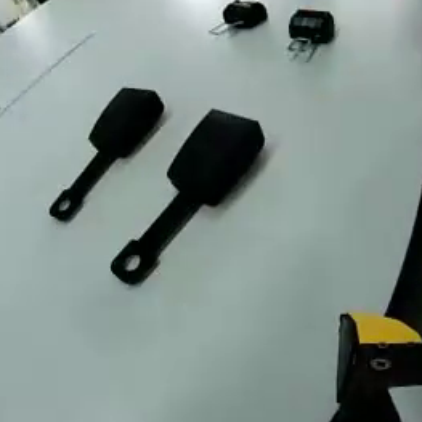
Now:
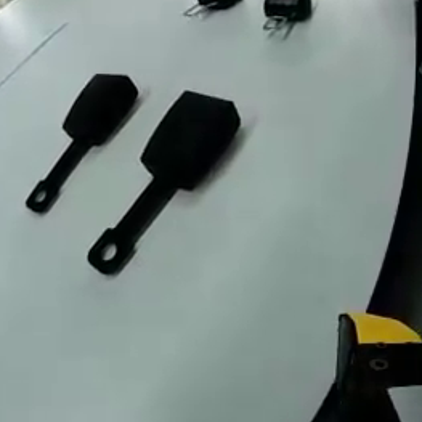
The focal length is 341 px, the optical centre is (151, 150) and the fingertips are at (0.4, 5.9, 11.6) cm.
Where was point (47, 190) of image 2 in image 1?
[71, 199]
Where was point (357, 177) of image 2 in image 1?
[375, 199]
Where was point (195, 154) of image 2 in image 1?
[220, 171]
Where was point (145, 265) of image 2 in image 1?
[167, 276]
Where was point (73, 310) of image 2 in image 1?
[90, 317]
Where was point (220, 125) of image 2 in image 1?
[245, 144]
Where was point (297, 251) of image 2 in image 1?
[316, 268]
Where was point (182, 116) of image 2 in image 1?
[208, 133]
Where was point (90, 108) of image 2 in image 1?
[116, 121]
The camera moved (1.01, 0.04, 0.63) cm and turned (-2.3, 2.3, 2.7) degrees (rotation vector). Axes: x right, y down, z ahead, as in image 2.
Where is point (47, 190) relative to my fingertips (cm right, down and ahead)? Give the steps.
In image 1: (71, 199)
Lens distortion: too large to triangulate
Depth: about 30.4 cm
Right of the camera: about -9.6 cm
Down from the camera: about 3.6 cm
From the fingertips = (right, down, depth) - fingertips = (-9.6, 3.6, 30.4) - (0.4, 5.9, 11.6) = (-10.0, -2.3, 18.8) cm
If I closed now, would that point be between the fingertips? no
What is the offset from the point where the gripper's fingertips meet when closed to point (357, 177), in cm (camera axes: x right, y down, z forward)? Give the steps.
In image 1: (375, 199)
Lens distortion: too large to triangulate
Depth: about 20.3 cm
Right of the camera: about 14.1 cm
Down from the camera: about 1.8 cm
From the fingertips = (right, down, depth) - fingertips = (14.1, 1.8, 20.3) - (0.4, 5.9, 11.6) = (13.7, -4.1, 8.7) cm
If I closed now, would that point be between the fingertips? no
